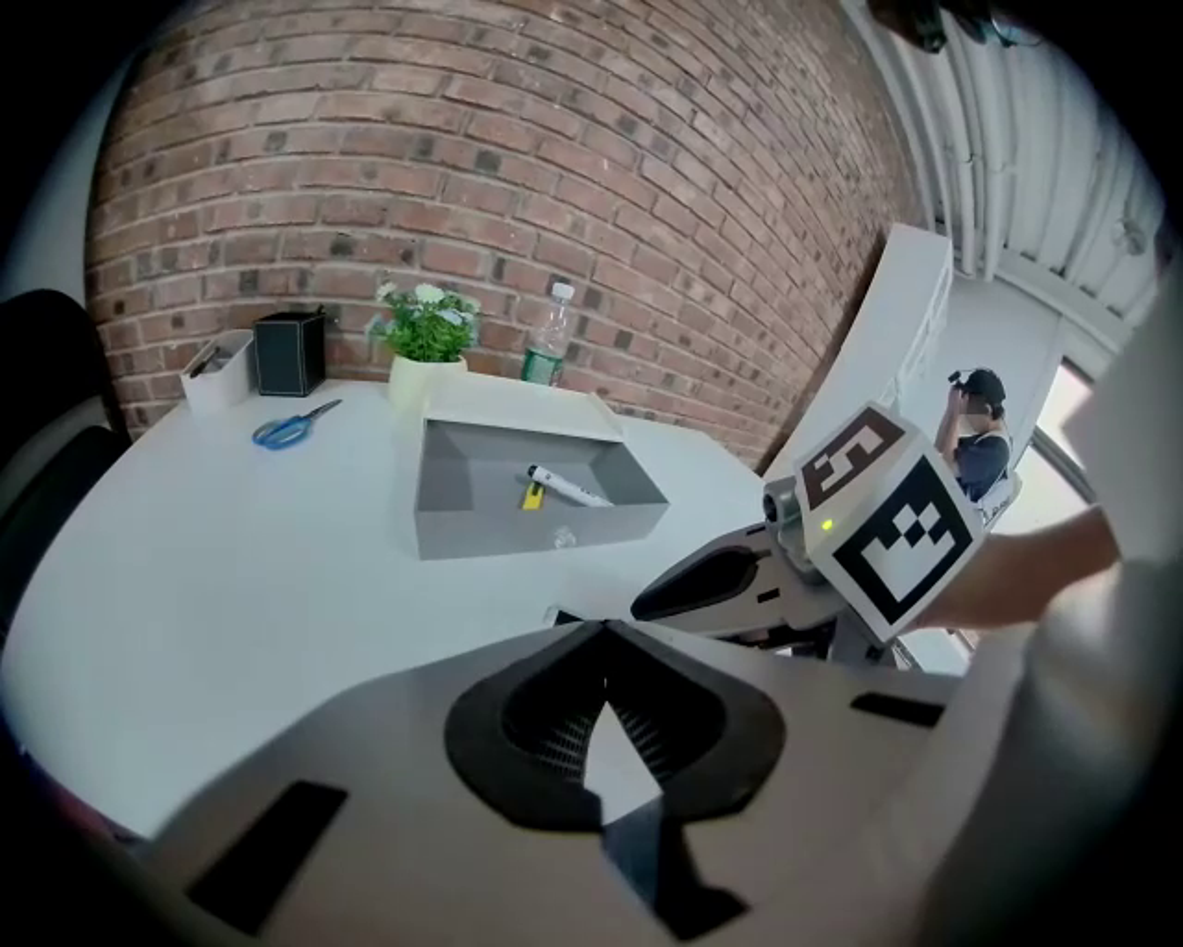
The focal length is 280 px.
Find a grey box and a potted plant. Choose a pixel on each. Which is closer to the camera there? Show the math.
Grey box: at (474, 481), depth: about 29.0 cm
Potted plant: at (429, 326), depth: about 32.8 cm
Depths: 29.0 < 32.8
Answer: grey box
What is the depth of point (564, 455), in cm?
37.0
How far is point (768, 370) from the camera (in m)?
0.86
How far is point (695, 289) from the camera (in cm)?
57.5
